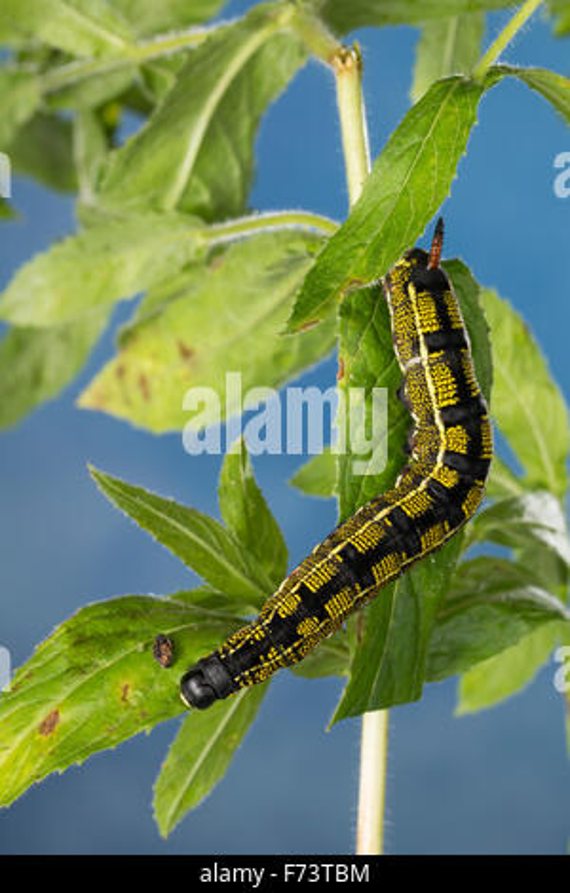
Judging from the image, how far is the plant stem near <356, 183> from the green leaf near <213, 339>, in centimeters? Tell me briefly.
Just about 6.1 cm.
